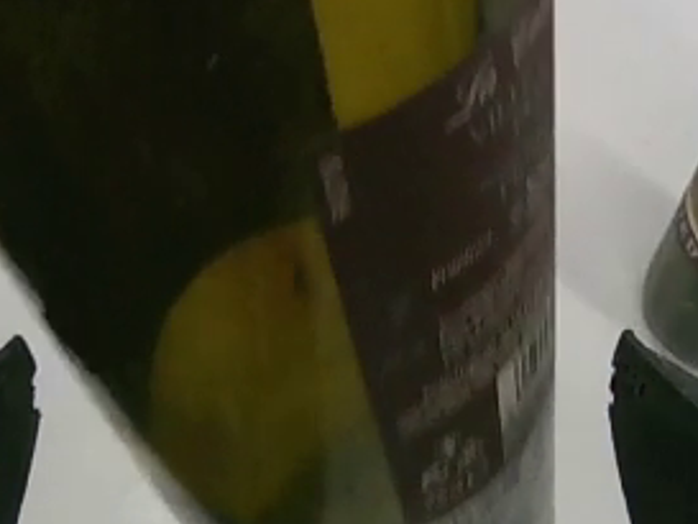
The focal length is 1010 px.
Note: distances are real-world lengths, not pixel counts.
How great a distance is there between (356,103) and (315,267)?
1.7cm

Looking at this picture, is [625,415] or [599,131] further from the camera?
[599,131]

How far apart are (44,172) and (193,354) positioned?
0.084 ft

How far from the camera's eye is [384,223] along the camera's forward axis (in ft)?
0.294

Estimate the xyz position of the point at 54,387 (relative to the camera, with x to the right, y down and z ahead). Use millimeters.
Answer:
(-134, 57, 459)

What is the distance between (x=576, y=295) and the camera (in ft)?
1.575

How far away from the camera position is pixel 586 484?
1.427ft

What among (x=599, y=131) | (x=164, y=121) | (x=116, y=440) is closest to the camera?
(x=164, y=121)

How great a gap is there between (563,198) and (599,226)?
2.3cm

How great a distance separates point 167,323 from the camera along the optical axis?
0.098 meters

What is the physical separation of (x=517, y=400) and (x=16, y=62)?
2.95 inches

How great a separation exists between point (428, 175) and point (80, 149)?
3.0 cm

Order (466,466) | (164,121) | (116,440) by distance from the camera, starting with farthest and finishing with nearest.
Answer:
(116,440) > (466,466) > (164,121)

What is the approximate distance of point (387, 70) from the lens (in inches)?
3.15

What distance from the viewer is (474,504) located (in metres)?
0.136

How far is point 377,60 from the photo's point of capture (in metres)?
0.079

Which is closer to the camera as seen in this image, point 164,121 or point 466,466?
point 164,121

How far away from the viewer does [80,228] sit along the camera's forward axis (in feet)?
0.292

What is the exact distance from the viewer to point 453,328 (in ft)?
0.345

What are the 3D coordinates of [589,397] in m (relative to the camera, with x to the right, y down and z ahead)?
(0.109, 0.061, 0.455)

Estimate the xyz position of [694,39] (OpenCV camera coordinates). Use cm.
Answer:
(19.5, -12.6, 56.0)
